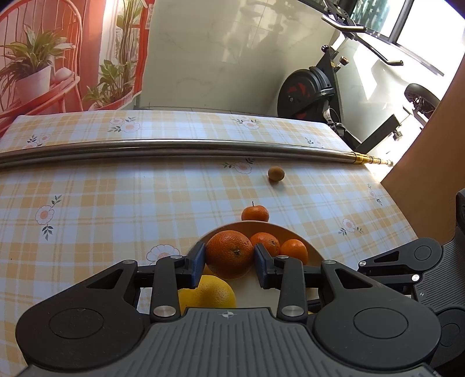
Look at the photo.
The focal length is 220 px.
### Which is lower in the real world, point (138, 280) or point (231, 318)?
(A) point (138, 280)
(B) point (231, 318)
A

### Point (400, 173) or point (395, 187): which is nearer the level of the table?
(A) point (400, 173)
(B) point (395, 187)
B

